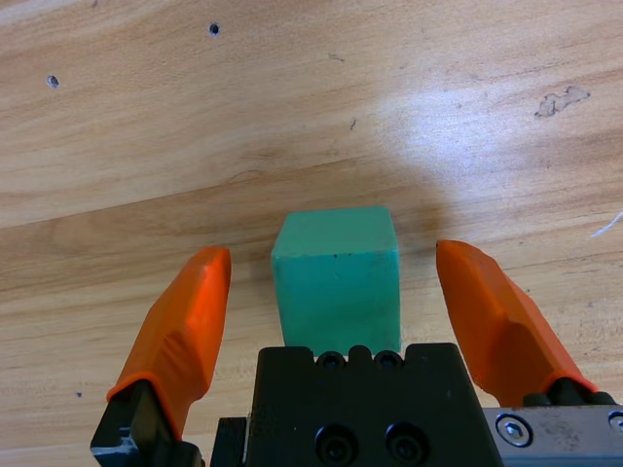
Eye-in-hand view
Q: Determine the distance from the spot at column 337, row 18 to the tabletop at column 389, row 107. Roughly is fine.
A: Best guess: 0.03 m.
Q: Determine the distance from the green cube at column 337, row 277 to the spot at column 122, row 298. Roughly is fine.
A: Best guess: 0.12 m.
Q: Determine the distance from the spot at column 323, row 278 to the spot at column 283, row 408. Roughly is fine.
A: Best guess: 0.06 m.
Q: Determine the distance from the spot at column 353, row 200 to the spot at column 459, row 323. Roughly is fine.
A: Best guess: 0.06 m.
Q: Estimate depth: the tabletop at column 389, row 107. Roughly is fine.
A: 0.14 m from the camera.
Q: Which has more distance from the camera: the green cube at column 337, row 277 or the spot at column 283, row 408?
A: The green cube at column 337, row 277 is further away.
